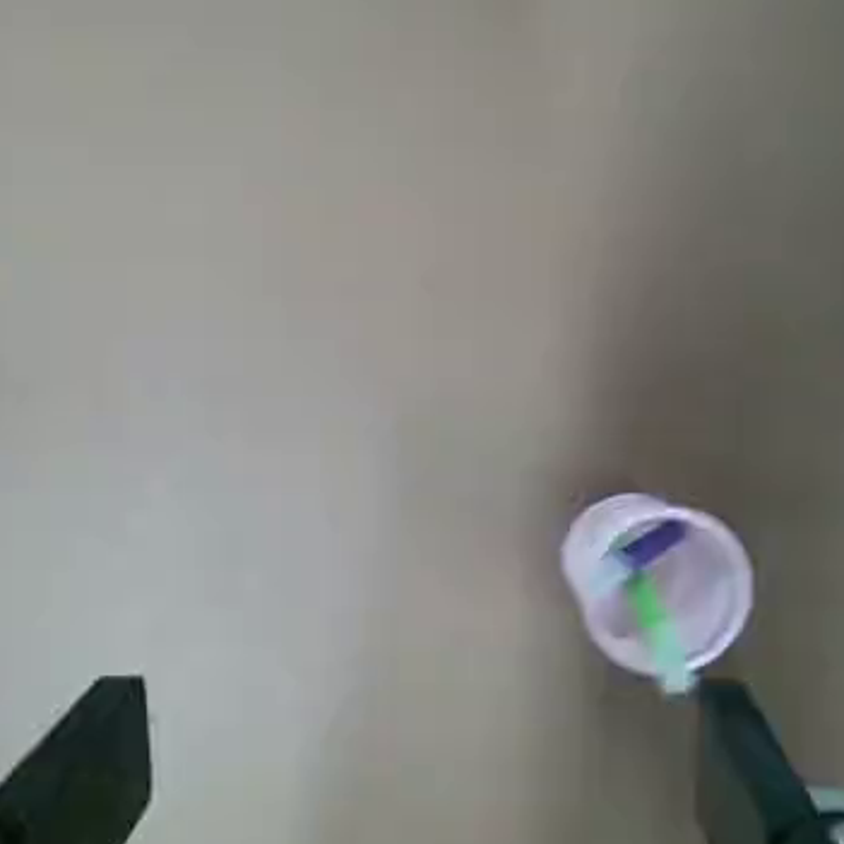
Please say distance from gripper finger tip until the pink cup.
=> The pink cup lies roughly 419 mm from the fingertips.
